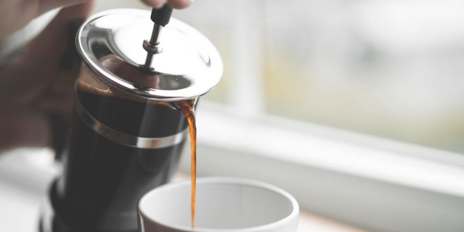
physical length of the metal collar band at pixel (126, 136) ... 70 mm
